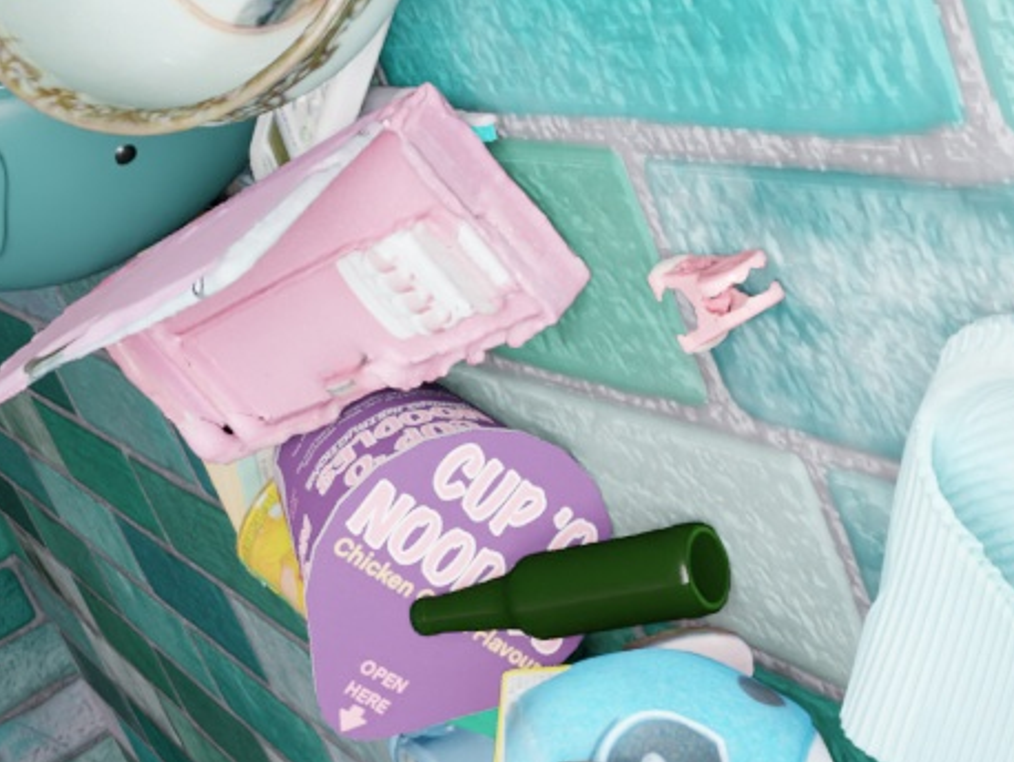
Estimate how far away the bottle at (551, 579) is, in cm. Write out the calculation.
Edges: (411, 626), (730, 561)
Physical size: about 11.4 cm
Size in the image = sqrt((730 - 411)^2 + (626 - 561)^2) = 326 px
Focal length: about 2030 px
Distance = focal length * physical size / size in the image = 2030 * 11.4 / 326 = 71.0 cm
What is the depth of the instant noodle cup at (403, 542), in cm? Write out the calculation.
Edges: (428, 385), (428, 730)
Physical size: about 13.8 cm
Size in the image = 730 - 385 = 345 px
Distance = focal length * physical size / size in the image = 2030 * 13.8 / 345 = 81.2 cm
